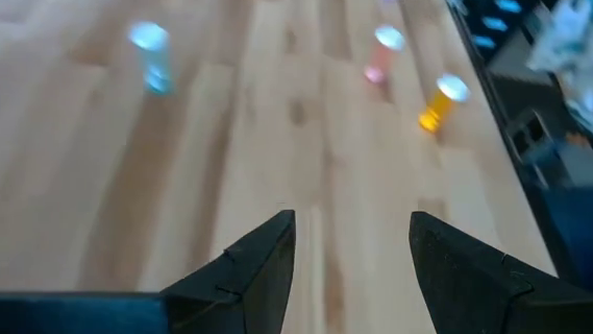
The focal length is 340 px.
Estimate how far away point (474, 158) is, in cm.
38.3
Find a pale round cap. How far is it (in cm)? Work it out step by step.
Pixel: (390, 37)
Edge pixels: (377, 29), (403, 46)
Size in the image = sqrt((403 - 377)**2 + (46 - 29)**2) = 31 px
Actual size ~ 3.4 cm
Distance from the camera = focal length * actual size / size in the image = 340 * 3.4 / 31 = 37.3 cm
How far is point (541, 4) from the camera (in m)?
0.687
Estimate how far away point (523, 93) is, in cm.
203.9
